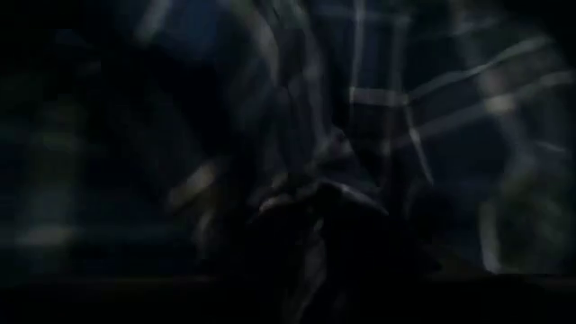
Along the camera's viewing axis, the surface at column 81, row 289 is 3.5 centimetres out.
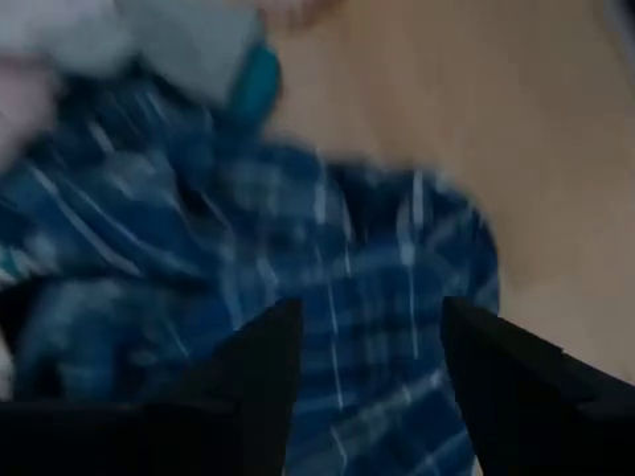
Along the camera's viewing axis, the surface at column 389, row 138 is 30.2 centimetres out.
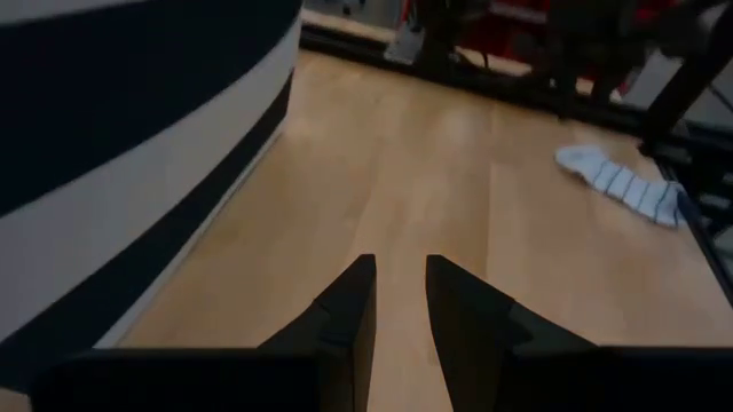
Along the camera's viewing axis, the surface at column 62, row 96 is 12.6 centimetres out.
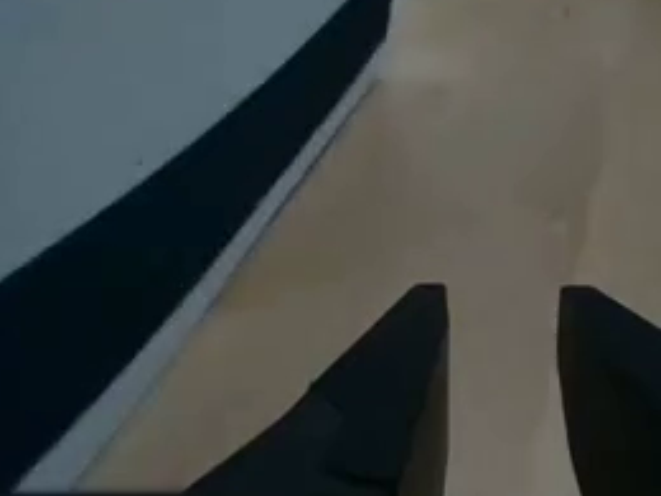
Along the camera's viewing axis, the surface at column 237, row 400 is 27.9 centimetres out.
